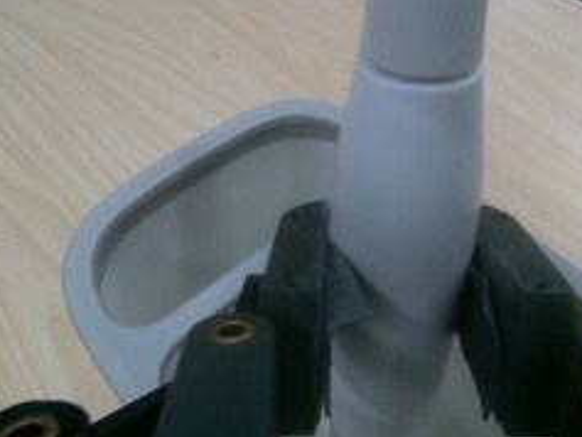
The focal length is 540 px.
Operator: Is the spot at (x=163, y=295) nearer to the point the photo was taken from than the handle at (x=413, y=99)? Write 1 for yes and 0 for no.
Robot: 0
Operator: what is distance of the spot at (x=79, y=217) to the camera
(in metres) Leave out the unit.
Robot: 0.262
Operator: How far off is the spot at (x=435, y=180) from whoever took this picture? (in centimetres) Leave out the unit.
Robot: 7.7
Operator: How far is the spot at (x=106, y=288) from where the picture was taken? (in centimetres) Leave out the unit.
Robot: 11.0
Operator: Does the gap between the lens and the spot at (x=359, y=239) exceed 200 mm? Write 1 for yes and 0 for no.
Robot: 0
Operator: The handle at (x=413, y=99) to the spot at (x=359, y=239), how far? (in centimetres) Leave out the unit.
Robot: 2.4
